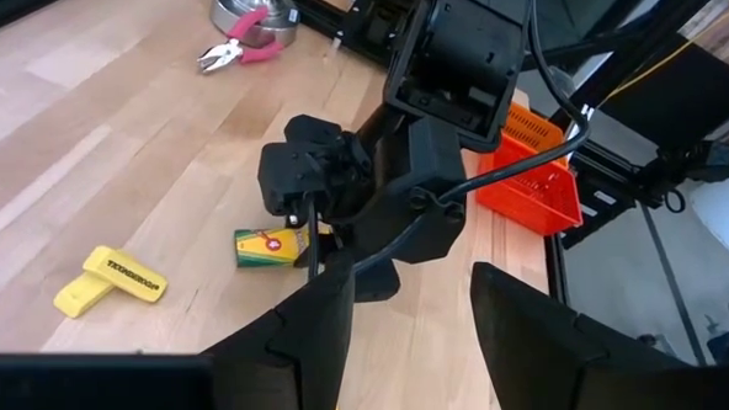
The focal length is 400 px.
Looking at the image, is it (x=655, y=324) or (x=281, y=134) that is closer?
(x=281, y=134)

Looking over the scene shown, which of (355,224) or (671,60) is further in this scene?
(671,60)

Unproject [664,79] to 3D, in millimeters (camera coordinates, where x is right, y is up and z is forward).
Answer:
(2406, 1008, 3115)

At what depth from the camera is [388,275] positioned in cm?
31.3

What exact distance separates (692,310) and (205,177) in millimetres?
2742

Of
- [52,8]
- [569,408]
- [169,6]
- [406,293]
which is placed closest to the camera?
[569,408]

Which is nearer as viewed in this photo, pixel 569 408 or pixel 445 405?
pixel 569 408

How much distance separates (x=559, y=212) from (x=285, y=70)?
46.0 centimetres

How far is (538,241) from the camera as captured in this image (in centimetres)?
58.3

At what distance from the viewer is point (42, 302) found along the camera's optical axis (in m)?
0.30

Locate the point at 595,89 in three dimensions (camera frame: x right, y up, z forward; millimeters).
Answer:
(383, 192, 649)

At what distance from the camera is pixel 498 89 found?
253mm

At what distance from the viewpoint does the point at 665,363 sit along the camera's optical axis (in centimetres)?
5.7

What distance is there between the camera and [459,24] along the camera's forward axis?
23.7 centimetres

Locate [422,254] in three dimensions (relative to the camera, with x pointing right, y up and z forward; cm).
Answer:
(3.8, -3.2, 25.5)

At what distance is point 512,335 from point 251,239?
33.7cm

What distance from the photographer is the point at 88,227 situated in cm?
34.8

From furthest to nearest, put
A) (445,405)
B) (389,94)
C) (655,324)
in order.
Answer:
(655,324) → (445,405) → (389,94)

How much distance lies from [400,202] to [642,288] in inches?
96.29

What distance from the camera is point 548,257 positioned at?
57.6cm

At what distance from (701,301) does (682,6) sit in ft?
8.06

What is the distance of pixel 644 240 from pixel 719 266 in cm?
70.7

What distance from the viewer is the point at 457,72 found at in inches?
9.68
